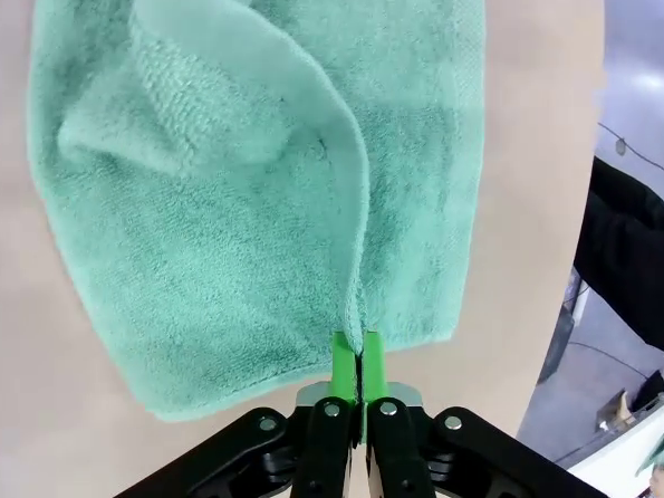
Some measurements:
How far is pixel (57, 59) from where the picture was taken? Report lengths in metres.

Somewhere near 0.113 metres.

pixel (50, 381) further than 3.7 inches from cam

Yes.

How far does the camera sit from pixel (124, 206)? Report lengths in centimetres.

Around 14.4 centimetres.

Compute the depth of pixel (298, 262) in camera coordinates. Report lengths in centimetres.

It's roughly 16.8 centimetres from the lens.

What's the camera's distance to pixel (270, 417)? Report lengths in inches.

About 4.0 inches.

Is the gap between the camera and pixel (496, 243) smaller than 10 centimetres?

No.

